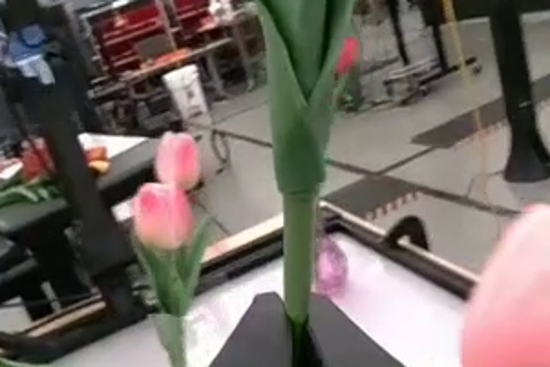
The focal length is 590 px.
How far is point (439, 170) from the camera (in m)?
3.487
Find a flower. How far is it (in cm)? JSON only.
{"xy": [178, 157], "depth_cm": 48.0}
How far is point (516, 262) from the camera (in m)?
0.125
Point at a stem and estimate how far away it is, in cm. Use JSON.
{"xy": [298, 207], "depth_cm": 10.0}
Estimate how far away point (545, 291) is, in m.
0.119
